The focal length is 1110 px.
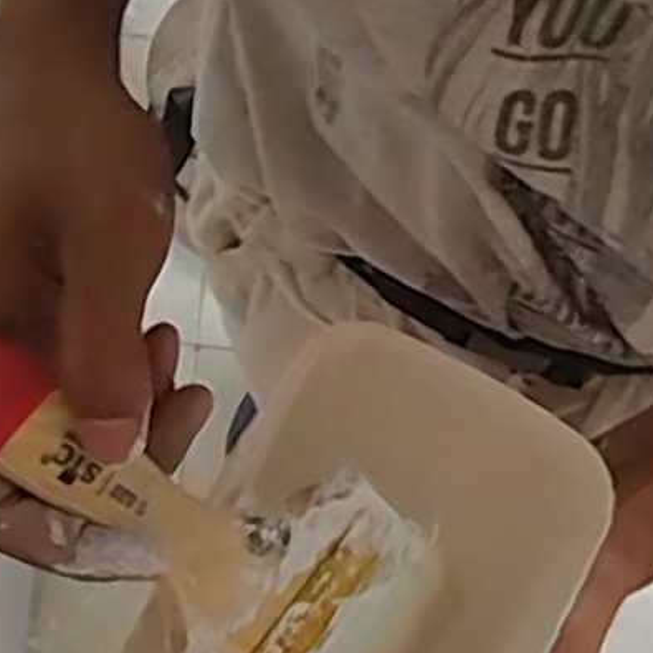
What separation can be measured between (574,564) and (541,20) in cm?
15.8

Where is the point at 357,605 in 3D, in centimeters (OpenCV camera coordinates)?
(0.9, 8.5, 33.7)

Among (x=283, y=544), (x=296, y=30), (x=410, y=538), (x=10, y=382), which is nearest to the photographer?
(x=10, y=382)

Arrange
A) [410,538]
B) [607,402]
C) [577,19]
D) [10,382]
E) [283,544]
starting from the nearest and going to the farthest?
[10,382] → [577,19] → [283,544] → [410,538] → [607,402]

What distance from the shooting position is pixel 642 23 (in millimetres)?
276

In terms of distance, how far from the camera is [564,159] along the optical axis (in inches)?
11.83

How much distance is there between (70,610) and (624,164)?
186.3 cm

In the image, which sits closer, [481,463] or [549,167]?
[549,167]

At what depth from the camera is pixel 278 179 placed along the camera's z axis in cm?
40.5

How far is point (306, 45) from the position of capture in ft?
1.28

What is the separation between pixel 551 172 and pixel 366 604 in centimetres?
14.1

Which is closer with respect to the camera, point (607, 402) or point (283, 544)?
point (283, 544)

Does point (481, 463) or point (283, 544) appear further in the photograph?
point (481, 463)

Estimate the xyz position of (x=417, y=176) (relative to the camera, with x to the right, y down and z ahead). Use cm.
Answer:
(2.9, -4.8, 35.4)

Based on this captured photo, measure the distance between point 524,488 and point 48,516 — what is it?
0.17 m

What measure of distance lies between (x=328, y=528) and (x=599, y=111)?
0.14 m

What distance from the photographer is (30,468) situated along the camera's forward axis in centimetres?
25.7

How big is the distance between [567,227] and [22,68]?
0.17 m

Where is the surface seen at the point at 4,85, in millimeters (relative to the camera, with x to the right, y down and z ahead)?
(-89, -66, 300)

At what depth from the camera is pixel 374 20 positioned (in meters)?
0.30

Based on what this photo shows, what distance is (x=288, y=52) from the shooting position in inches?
15.71

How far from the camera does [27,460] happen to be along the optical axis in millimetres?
256

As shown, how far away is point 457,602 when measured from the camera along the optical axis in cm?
37.1
